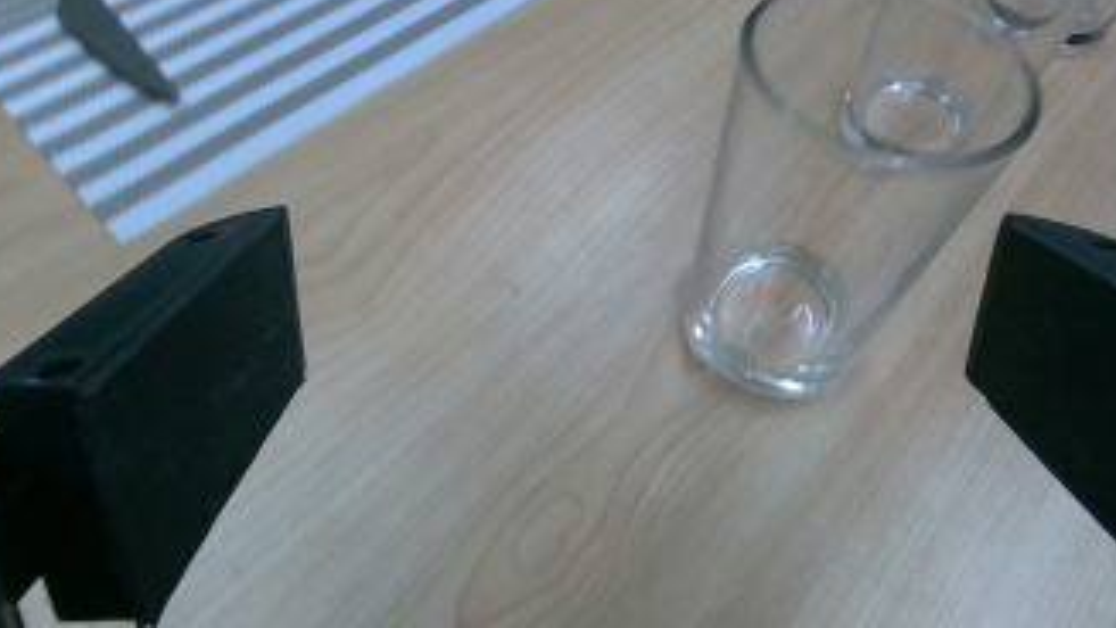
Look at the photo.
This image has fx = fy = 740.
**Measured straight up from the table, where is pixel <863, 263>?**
Its height is 7.9 cm.

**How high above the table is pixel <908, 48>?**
It's 9.7 cm up.

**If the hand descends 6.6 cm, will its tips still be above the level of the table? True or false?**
true

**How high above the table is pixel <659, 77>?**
Its height is 0.0 cm.

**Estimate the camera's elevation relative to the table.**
The camera is at 21.4 cm.

